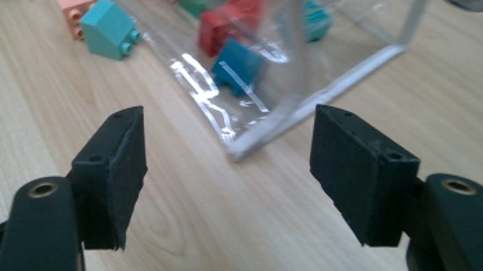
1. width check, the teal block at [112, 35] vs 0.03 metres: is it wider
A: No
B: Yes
B
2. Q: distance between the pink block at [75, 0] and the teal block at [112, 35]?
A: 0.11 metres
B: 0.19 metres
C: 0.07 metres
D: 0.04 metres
D
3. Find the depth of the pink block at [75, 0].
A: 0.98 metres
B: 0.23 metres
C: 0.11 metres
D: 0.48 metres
B
